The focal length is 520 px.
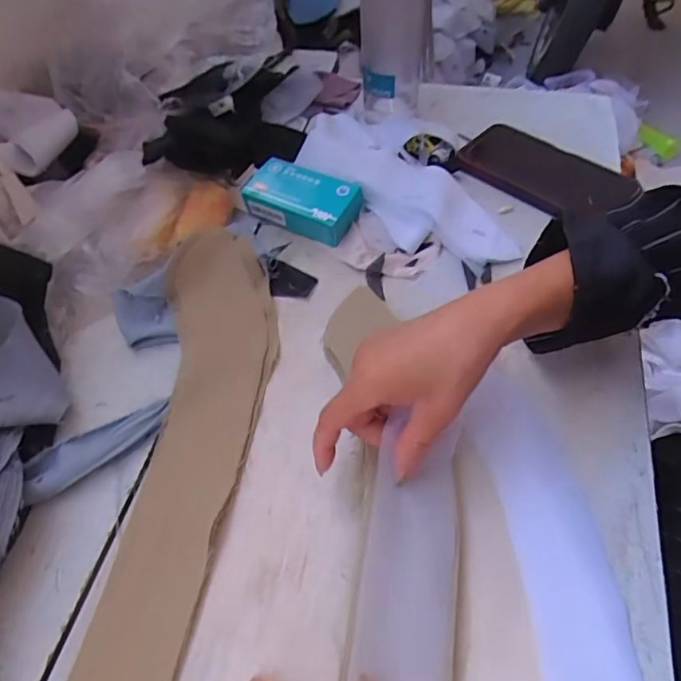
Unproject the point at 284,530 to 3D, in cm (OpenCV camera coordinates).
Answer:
(-3.7, 12.4, 34.1)

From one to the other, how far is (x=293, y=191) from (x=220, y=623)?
35.1cm

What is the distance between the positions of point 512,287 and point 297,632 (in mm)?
241

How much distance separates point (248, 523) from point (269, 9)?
0.545 m

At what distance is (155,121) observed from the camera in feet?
1.617

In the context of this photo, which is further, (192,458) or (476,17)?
(476,17)

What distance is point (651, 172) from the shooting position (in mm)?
1174

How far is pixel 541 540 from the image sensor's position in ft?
1.054

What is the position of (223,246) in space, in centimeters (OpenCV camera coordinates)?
(-10.4, -8.3, 46.5)

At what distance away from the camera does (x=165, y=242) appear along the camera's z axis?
45.5 centimetres

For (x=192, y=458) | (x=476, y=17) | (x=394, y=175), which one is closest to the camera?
(x=192, y=458)

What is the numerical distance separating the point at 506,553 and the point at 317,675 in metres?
0.130

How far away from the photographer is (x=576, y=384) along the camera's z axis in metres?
0.393

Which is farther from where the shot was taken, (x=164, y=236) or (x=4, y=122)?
(x=4, y=122)

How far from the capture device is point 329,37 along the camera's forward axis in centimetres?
133.1

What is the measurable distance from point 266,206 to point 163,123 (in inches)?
4.99

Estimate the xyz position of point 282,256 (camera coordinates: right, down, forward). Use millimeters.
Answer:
(-53, -77, 476)

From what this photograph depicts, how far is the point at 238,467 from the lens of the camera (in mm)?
362

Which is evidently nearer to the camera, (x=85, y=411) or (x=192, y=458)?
(x=192, y=458)

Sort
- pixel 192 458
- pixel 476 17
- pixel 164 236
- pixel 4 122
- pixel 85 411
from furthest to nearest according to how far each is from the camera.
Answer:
pixel 476 17 → pixel 4 122 → pixel 164 236 → pixel 85 411 → pixel 192 458

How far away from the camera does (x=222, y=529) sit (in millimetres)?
335

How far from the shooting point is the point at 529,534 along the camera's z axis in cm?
32.3

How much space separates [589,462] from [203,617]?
265 millimetres
